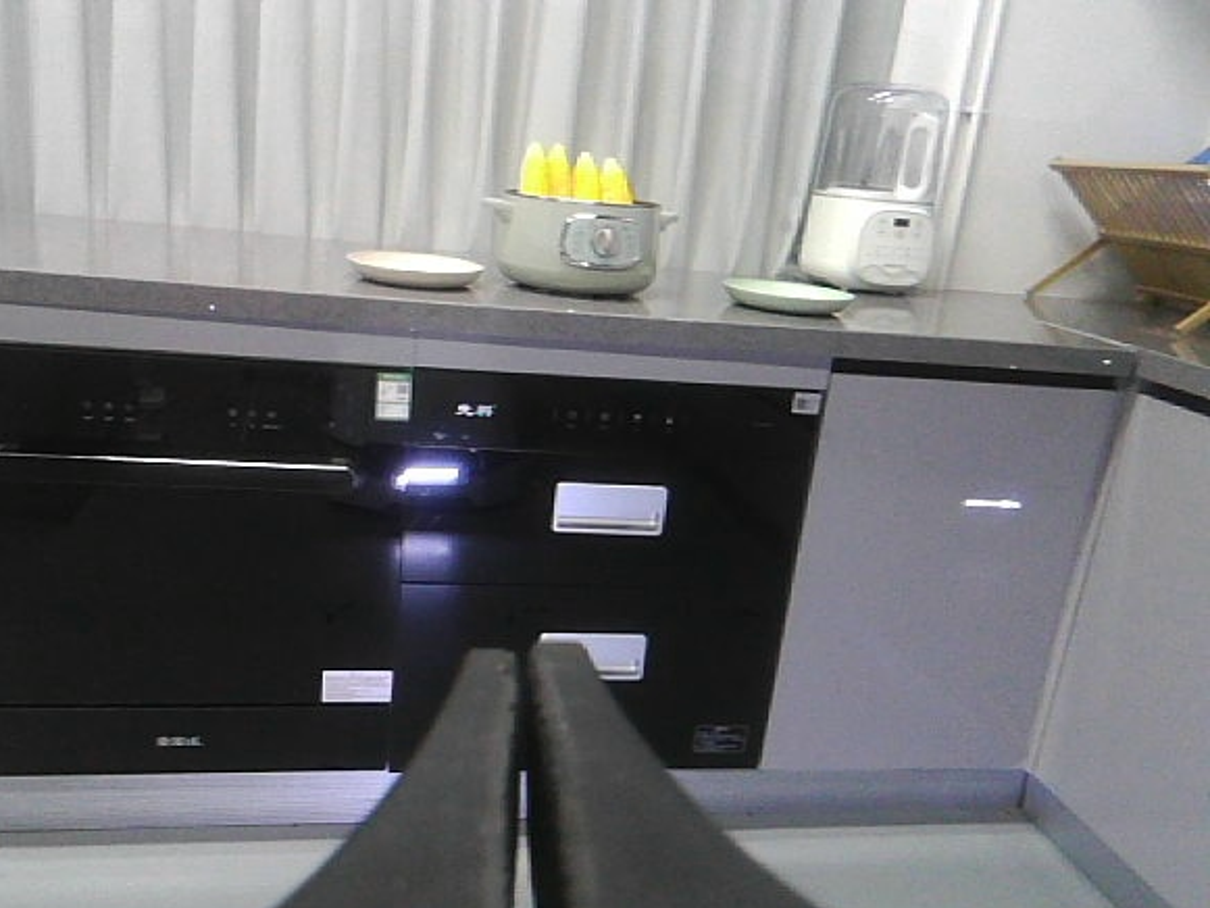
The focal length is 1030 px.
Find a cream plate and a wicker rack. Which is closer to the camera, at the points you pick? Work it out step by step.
Cream plate: at (417, 267), depth ≈ 151.7 cm
Wicker rack: at (1144, 219), depth ≈ 195.5 cm
Compare the depths: 151.7 < 195.5
Closer to the camera: cream plate
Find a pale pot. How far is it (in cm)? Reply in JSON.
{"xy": [582, 244], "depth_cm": 143.7}
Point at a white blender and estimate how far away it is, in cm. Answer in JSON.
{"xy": [871, 190], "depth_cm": 189.1}
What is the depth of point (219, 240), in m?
1.719
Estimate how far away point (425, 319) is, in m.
1.337
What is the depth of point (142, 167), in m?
1.818
